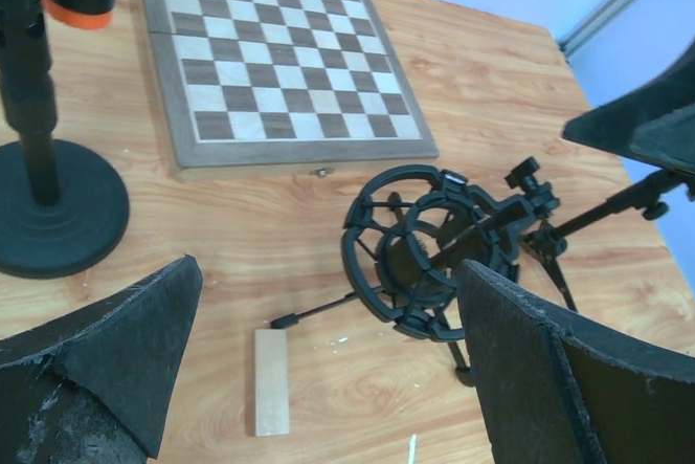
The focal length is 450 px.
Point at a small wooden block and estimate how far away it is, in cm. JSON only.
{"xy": [271, 349], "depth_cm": 34.5}
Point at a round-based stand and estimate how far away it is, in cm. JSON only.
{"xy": [37, 241], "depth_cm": 30.6}
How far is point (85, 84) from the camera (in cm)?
39.1
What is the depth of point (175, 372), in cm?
12.8
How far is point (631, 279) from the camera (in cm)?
60.5
